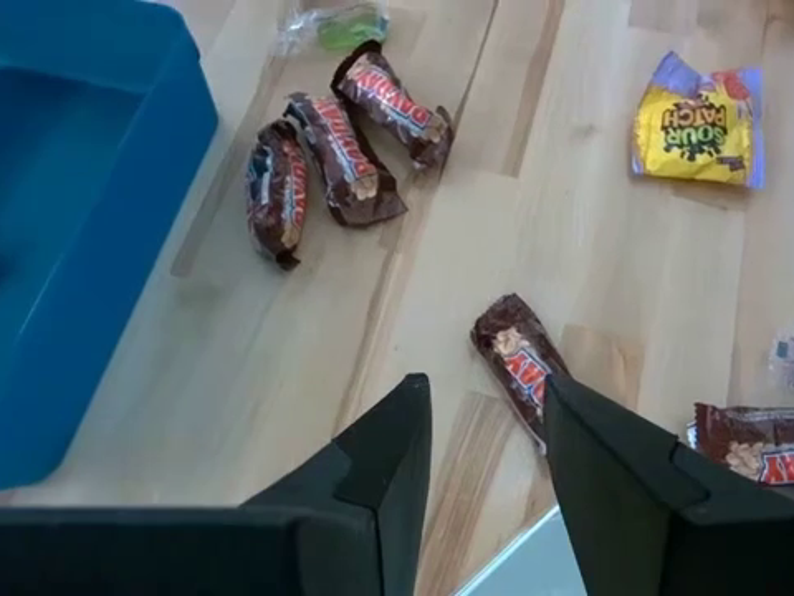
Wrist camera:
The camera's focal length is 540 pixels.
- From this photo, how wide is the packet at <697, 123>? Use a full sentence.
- To grasp the packet at <697, 123>, the gripper must open about 0.069 m.
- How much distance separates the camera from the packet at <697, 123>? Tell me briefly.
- The scene depth at the packet at <697, 123> is 0.303 m.
